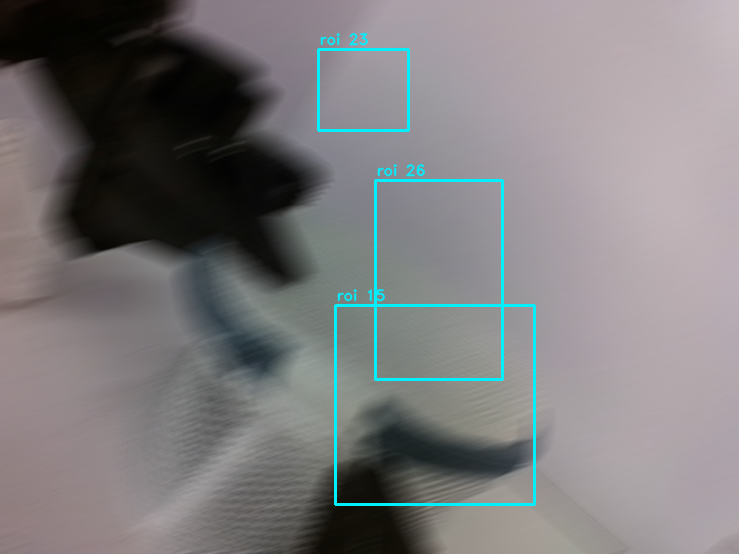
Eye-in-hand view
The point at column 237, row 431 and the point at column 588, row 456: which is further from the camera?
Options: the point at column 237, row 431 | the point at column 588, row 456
the point at column 588, row 456
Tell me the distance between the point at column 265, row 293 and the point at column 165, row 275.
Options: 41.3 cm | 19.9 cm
41.3 cm
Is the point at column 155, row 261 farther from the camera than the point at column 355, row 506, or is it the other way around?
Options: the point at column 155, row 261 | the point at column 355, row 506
the point at column 155, row 261
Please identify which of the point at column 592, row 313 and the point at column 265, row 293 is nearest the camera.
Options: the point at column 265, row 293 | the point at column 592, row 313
the point at column 265, row 293
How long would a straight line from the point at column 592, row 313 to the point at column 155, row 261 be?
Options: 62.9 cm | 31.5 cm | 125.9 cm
62.9 cm
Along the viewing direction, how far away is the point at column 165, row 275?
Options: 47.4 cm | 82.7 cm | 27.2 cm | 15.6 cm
47.4 cm
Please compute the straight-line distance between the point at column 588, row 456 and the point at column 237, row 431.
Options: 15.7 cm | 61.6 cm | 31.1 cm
61.6 cm
